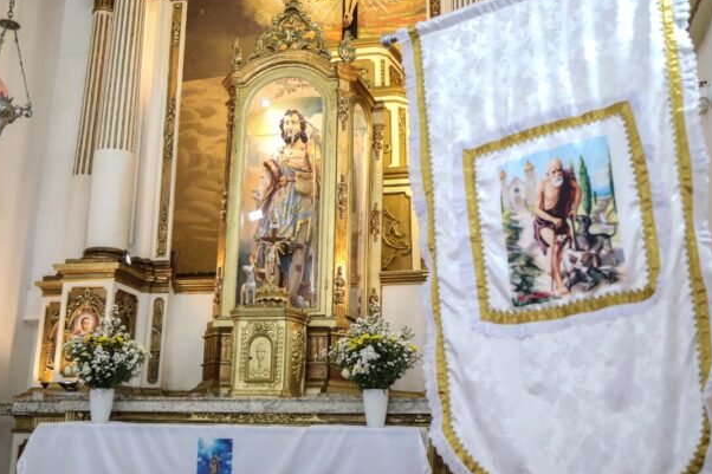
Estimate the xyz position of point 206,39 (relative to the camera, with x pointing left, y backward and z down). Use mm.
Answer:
(1650, -8877, -2178)

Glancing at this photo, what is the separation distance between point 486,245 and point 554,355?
1.75 feet

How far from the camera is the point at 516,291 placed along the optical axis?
3087 mm

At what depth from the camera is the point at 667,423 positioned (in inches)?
104

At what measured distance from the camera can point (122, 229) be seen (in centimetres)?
774

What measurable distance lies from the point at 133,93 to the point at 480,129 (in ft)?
18.7

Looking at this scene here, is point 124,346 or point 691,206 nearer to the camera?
point 691,206

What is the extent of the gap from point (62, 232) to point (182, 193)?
1311 mm

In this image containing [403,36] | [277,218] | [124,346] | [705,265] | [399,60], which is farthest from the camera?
[399,60]

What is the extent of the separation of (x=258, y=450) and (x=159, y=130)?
4494 millimetres

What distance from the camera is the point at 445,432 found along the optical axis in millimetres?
3101

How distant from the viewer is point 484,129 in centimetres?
332

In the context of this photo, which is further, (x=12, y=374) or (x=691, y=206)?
(x=12, y=374)

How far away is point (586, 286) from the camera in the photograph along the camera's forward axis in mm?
2928

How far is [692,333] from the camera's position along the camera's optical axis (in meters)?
2.67

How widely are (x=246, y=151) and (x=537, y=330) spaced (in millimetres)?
4719

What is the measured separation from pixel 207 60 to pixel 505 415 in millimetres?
6738

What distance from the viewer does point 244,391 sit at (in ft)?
19.3

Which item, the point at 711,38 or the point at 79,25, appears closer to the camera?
the point at 711,38

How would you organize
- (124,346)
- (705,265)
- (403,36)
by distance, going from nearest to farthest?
(705,265)
(403,36)
(124,346)

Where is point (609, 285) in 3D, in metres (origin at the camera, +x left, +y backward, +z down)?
(-0.89, -2.88, 0.17)

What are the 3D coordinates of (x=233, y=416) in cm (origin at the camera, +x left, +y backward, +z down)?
(85, -563, 125)

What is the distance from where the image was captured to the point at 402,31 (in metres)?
3.62
